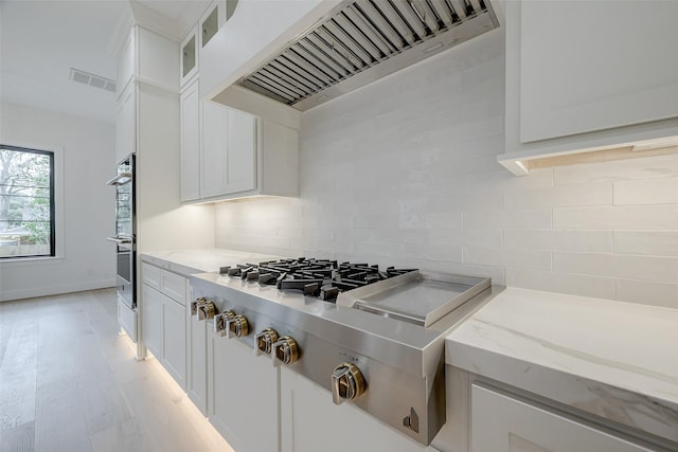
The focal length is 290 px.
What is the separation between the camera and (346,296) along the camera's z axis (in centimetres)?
83

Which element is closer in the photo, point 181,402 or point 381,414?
point 381,414

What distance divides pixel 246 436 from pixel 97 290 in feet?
16.5

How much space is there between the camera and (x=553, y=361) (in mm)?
486

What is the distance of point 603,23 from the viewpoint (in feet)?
2.04

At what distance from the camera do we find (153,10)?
2275 millimetres

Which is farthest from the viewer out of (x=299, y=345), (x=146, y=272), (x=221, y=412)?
(x=146, y=272)

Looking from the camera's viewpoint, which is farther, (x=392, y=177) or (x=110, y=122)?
(x=110, y=122)

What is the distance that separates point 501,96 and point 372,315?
93cm

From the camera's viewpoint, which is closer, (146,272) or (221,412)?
(221,412)

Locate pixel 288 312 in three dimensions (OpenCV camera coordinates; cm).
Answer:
(-15, 25, 83)

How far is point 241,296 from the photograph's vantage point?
1.01 m

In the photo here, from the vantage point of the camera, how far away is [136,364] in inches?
90.4

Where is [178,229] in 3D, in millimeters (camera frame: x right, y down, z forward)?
(-1391, 28, 2486)

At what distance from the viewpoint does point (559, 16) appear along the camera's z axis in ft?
2.19

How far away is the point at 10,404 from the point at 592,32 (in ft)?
10.6

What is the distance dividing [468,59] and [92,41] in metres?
3.39

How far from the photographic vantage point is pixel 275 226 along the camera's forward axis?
200cm

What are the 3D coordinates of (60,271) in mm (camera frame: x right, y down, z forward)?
(-4241, 695, 4375)

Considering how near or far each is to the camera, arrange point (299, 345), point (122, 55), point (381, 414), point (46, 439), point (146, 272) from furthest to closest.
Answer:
1. point (122, 55)
2. point (146, 272)
3. point (46, 439)
4. point (299, 345)
5. point (381, 414)

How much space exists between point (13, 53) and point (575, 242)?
15.5 ft

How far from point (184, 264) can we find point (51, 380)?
1501mm

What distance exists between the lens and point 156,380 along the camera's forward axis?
206cm
